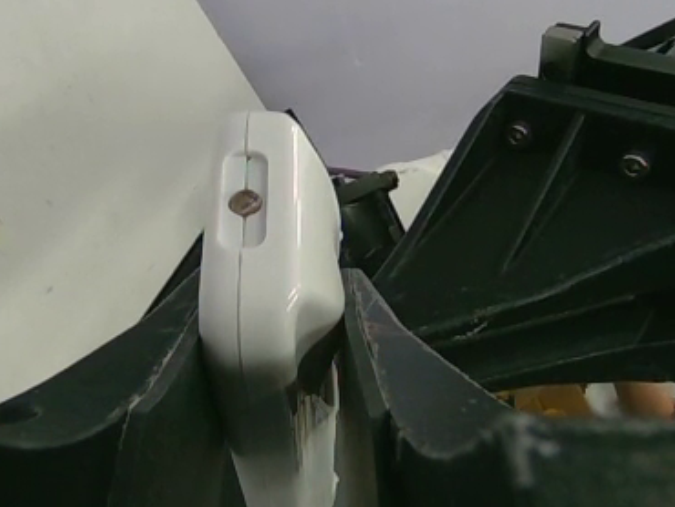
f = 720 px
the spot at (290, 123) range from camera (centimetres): 11.8
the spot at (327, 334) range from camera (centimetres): 11.4
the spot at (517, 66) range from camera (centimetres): 73.5
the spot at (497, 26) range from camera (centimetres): 71.8
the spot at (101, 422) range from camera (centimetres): 7.0
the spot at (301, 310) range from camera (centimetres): 10.2
